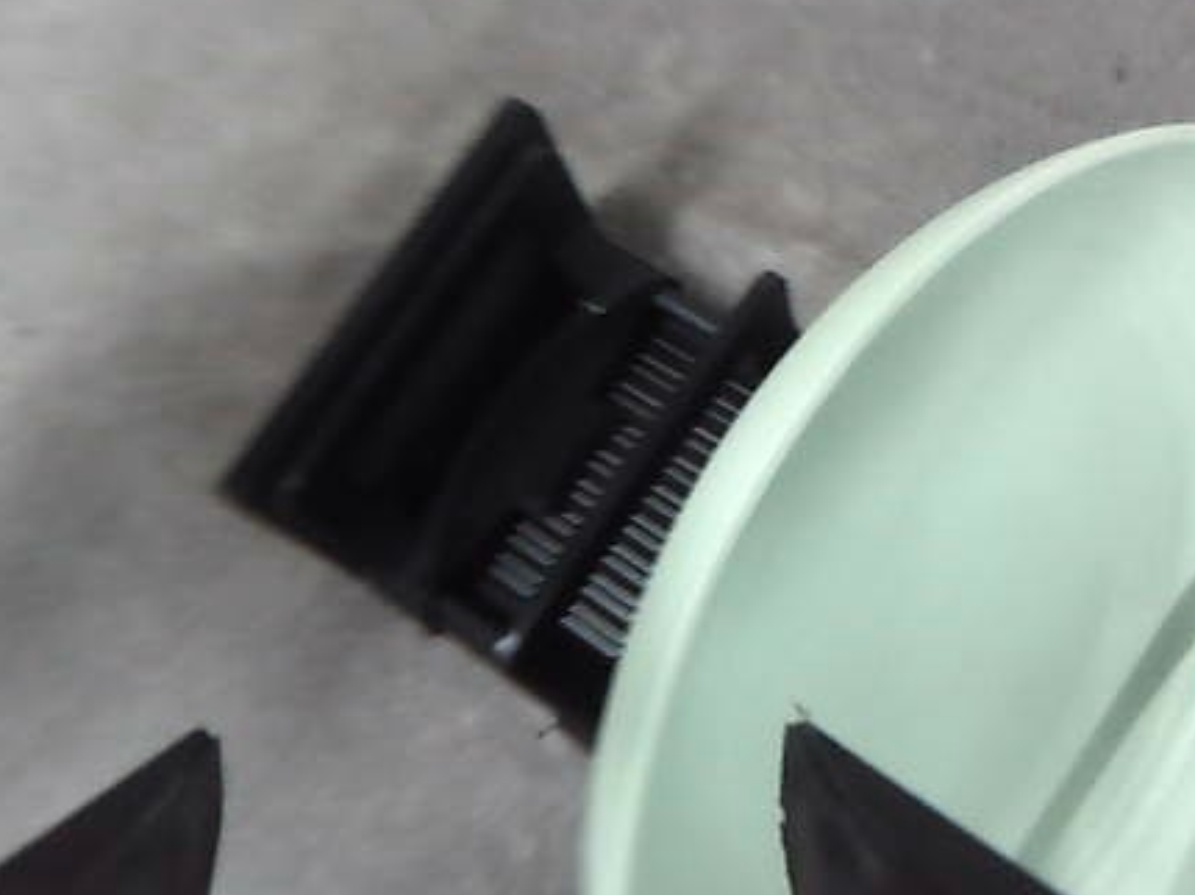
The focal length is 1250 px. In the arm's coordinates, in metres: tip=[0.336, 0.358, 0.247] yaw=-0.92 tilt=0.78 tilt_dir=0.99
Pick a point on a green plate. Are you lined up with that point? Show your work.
Green plate: at (1024, 529)
Where the gripper would land if lowered vertically: (618, 817)
Gap right in the picture: about 0.064 m
Gap up in the picture: about 0.057 m
Picture right, in the arm's axes = (cos(yaw), sin(yaw)) = (cos(-0.92), sin(-0.92)) = (0.606, -0.796)
Picture up, in the arm's axes = (-sin(yaw), cos(yaw)) = (0.796, 0.606)
Move = gap right * picture right + gap up * picture up = 0.064 * (0.606, -0.796) + 0.057 * (0.796, 0.606) = (0.084, -0.016) m
Target = tip + move = (0.336, 0.358) + (0.084, -0.016) = (0.420, 0.342) m
Distance to move = sqrt(0.084^2 + (-0.016)^2) = 0.086 m
Lined up (within 0.02 m)? 0.086 >= 0.02, so no
